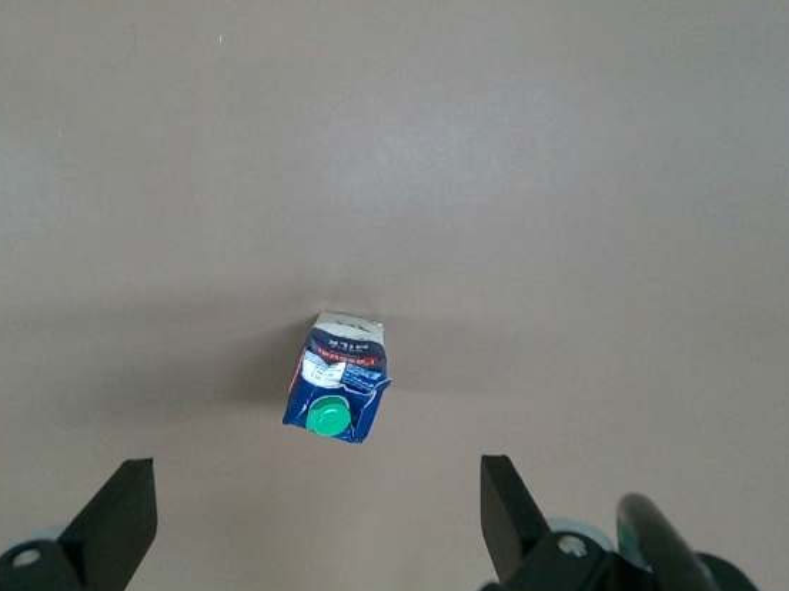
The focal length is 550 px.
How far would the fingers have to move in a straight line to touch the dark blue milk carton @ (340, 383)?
Around 262 millimeters to the dark blue milk carton @ (340, 383).
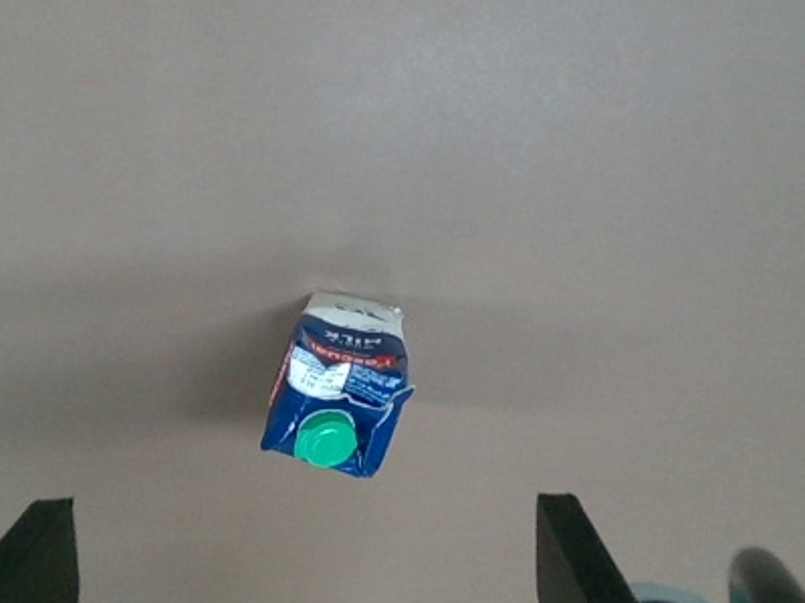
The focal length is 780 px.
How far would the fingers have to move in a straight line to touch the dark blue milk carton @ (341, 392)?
Around 262 millimeters to the dark blue milk carton @ (341, 392).
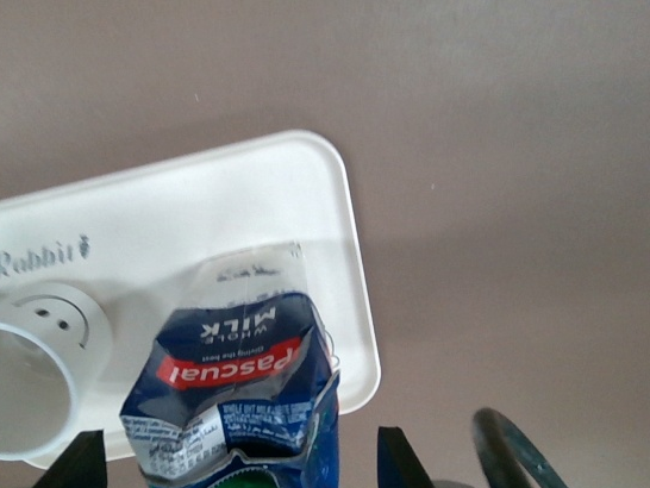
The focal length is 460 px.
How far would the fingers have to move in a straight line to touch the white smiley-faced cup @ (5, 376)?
Around 241 millimeters to the white smiley-faced cup @ (5, 376).
